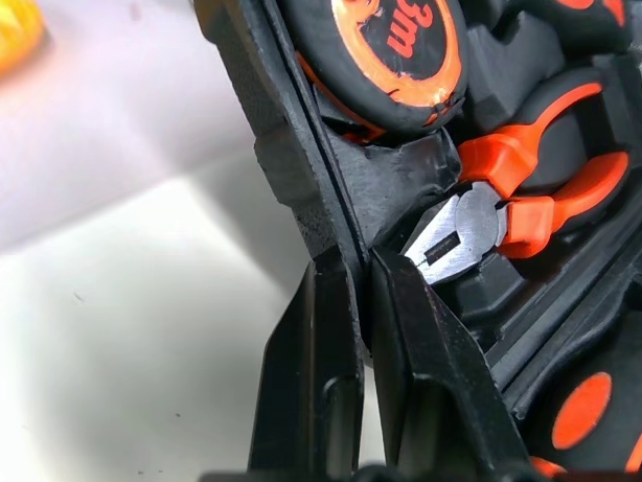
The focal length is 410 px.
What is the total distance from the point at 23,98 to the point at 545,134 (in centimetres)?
25.4

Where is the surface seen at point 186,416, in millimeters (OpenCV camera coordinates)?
(-38, 50, 117)

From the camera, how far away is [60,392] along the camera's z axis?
0.388 feet

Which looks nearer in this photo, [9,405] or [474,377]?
[474,377]

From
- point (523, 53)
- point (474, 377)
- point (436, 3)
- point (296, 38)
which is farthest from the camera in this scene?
point (523, 53)

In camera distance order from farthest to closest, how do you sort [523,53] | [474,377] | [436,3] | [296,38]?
1. [523,53]
2. [436,3]
3. [296,38]
4. [474,377]

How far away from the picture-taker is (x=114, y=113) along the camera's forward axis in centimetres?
21.4

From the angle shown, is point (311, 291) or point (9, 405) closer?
point (311, 291)

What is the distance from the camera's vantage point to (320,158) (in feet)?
0.30

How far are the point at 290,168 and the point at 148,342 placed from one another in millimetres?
78

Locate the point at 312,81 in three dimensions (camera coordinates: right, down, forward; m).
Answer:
(-0.002, -0.036, 0.094)

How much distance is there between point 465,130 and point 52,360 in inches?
5.80

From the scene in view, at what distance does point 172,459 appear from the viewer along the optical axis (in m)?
0.11

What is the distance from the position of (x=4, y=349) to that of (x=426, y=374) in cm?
13.0

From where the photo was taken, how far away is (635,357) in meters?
0.12

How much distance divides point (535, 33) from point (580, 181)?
57mm

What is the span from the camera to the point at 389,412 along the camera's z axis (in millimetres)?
70

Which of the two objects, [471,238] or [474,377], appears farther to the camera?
[471,238]

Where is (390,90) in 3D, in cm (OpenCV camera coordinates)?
(1.7, -3.7, 10.0)

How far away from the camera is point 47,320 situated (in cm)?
13.3

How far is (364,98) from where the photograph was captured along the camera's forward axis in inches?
3.78

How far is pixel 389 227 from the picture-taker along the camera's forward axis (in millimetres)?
106

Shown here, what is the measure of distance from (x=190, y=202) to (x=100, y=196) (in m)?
0.04
